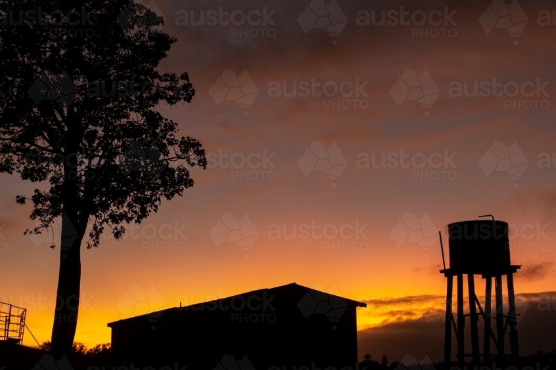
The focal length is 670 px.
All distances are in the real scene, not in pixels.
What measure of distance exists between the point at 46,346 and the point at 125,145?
3957 cm

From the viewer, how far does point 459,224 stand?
29.9 m

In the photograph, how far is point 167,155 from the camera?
2831cm

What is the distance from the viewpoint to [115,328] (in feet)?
135

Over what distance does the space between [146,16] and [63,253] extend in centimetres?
1055

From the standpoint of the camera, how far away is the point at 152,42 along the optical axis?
28.6m

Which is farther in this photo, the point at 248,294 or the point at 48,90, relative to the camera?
the point at 248,294

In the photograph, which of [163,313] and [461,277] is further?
[163,313]

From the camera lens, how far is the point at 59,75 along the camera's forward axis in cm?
2655

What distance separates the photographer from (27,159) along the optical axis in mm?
27077

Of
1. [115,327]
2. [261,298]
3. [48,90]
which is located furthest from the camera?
[115,327]

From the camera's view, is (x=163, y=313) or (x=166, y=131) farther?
(x=163, y=313)

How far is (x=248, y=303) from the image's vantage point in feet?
110

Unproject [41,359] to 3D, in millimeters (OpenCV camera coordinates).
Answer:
(-8702, 6426, 24552)

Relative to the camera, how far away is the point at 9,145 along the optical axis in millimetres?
27087

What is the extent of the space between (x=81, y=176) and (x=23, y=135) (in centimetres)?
284

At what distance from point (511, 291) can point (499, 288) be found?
643mm

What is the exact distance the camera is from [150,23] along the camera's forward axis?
94.0 ft

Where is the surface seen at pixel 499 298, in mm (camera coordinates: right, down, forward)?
(10119, 5188, 30482)

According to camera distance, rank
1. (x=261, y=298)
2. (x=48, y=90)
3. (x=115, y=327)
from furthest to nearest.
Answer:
1. (x=115, y=327)
2. (x=261, y=298)
3. (x=48, y=90)

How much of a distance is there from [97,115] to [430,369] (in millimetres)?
25769

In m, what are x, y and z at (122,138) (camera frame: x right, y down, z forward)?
(-6.35, -1.89, 27.36)

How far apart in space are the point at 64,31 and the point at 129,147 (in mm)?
5284
